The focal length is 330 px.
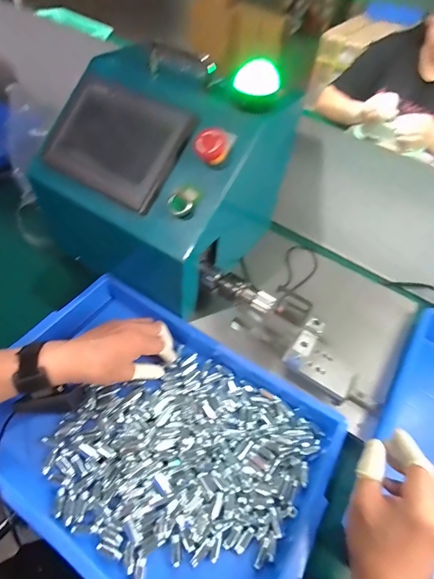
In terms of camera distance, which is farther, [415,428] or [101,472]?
[415,428]

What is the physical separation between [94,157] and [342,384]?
45.1 centimetres

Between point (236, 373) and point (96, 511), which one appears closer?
point (96, 511)

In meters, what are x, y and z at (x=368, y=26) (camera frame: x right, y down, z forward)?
(0.841, -1.452, 1.801)

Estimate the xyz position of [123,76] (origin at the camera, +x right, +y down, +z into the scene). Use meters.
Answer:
(-0.135, -0.307, 0.471)

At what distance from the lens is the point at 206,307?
0.543m

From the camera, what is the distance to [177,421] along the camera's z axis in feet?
1.387

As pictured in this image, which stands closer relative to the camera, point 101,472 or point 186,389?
point 101,472

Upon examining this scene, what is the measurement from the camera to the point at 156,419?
16.59 inches

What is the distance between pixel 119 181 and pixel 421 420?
0.540 m

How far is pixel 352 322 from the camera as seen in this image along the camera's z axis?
555 millimetres

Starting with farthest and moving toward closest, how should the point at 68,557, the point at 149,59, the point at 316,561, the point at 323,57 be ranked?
the point at 323,57
the point at 149,59
the point at 316,561
the point at 68,557

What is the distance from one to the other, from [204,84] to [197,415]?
1.469 ft

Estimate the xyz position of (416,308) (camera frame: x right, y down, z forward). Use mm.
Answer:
(346, 32, 564)

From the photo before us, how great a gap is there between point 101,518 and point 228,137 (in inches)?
18.17

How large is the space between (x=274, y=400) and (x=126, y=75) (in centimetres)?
50.9

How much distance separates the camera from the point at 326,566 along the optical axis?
0.372 metres

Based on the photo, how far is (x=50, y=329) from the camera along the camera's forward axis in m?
0.469

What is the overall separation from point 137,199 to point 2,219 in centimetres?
47.2

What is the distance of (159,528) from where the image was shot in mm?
357

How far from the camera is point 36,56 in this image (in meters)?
1.067

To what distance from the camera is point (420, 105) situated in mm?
1020

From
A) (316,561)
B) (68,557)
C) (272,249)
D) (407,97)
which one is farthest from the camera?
(407,97)
